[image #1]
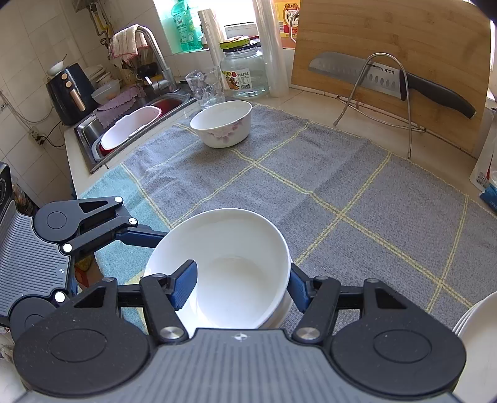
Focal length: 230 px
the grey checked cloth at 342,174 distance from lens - 29 cm
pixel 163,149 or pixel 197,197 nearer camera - pixel 197,197
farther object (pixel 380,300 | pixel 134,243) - pixel 134,243
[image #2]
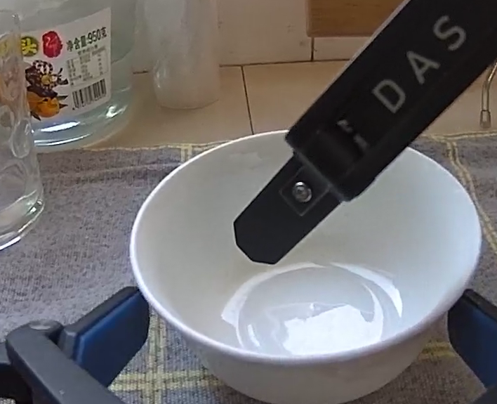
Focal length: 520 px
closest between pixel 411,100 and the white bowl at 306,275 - pixel 411,100
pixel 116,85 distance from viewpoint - 31 cm
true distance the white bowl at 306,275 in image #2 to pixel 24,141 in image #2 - 14 cm
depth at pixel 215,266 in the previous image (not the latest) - 18 cm
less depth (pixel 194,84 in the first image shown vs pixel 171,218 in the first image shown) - pixel 171,218 in the first image shown
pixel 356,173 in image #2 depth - 10 cm
